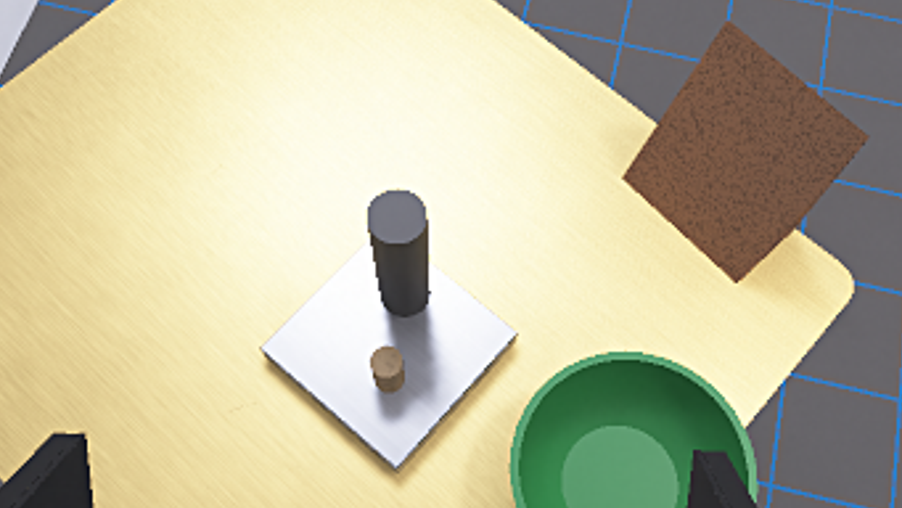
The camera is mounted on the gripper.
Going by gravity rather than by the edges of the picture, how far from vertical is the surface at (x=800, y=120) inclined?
26 deg
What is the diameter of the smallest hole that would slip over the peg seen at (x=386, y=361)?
0.4in
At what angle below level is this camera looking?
66 deg
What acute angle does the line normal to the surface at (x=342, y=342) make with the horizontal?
90 deg
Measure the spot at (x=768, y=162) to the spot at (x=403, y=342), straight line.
5.8in
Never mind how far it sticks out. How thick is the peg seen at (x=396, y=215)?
0.8in
